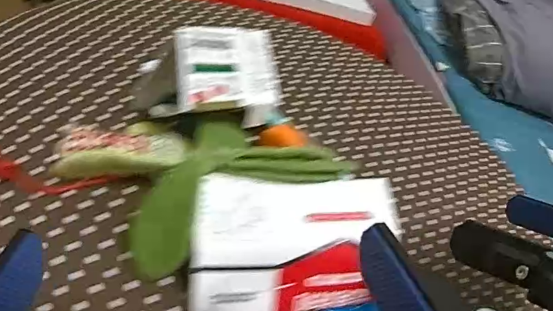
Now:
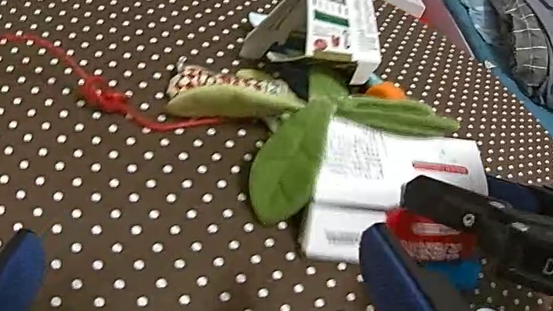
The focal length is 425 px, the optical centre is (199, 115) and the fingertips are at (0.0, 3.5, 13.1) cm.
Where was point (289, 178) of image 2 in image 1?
[164, 241]
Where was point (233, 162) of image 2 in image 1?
[122, 220]
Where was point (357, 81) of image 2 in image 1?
[254, 124]
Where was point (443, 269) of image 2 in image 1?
out of view
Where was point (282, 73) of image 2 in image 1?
[177, 124]
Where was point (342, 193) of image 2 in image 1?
[224, 254]
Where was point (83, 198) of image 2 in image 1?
out of view
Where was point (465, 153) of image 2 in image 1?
[371, 196]
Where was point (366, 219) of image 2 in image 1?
[253, 275]
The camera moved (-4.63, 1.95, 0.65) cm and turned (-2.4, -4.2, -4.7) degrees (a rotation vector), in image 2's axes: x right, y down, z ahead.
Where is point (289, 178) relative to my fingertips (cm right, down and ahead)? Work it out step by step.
Match in image 1: (164, 241)
Lens distortion: small
Without the rotation = (164, 241) rotated by (2.4, 4.2, 4.7) degrees = (186, 219)
Disparity in x = 186 - 289 = -103 px
Pixels from centre = 186 - 199 = -13 px
Depth = (focal length * move right - pixels from centre * move ahead) / disparity = (425 * (-4.63) - (-13) * 0.65) / (-103) = (-1967.75 - (-8.45)) / (-103) = -1959.3 / (-103) = 19.0 cm
Right of the camera = (x - centre x) * depth / focal length = (289 - 199) * 19.0 / 425 = 4.0 cm
Down from the camera = (y - centre y) * depth / focal length = (178 - 115) * 19.0 / 425 = 2.8 cm
Offset = (right, down, depth) - fingertips = (4.0, 2.8, 19.0) - (0.0, 3.5, 13.1) = (4.0, -0.7, 5.9) cm
If I closed now, would that point be between the fingertips? no
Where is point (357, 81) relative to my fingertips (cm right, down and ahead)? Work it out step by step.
Match in image 1: (254, 124)
Lens distortion: too large to triangulate
Depth ~ 26.2 cm
Right of the camera ~ 10.3 cm
Down from the camera ~ -2.2 cm
Offset = (right, down, depth) - fingertips = (10.3, -2.2, 26.2) - (0.0, 3.5, 13.1) = (10.3, -5.7, 13.1) cm
If I closed now, would that point be between the fingertips? no
